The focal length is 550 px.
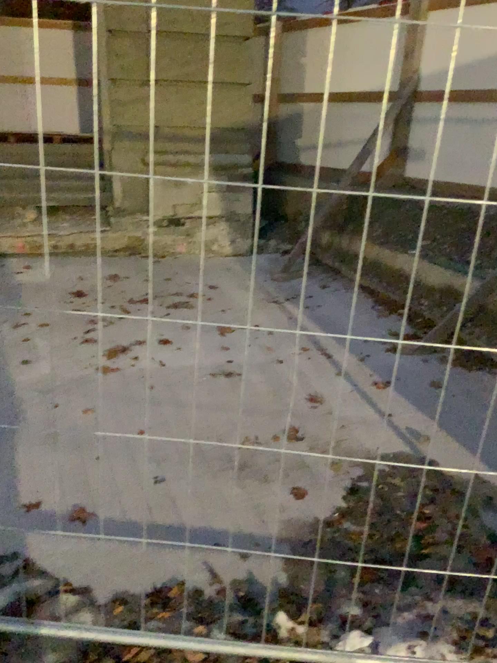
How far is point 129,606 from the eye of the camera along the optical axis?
180 cm

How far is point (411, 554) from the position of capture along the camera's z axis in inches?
81.7

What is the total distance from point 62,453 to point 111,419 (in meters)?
0.32

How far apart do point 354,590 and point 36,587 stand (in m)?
1.09

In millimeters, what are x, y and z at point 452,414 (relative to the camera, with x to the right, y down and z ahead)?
(1193, 523, 3176)

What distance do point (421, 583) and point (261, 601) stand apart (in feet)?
1.89

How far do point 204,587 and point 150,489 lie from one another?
1.88 feet

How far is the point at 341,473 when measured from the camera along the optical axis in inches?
102

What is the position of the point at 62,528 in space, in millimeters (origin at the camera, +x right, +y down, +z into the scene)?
(-720, 792, 2125)

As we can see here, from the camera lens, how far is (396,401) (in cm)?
326

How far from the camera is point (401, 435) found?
291 cm

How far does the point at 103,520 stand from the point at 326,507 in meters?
0.93

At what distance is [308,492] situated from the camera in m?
2.44

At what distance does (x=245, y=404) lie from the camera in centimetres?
312

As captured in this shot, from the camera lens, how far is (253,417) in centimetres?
302

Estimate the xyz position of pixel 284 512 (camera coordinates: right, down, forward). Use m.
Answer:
(0.16, 0.80, 2.31)

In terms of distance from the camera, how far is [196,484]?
96.0 inches
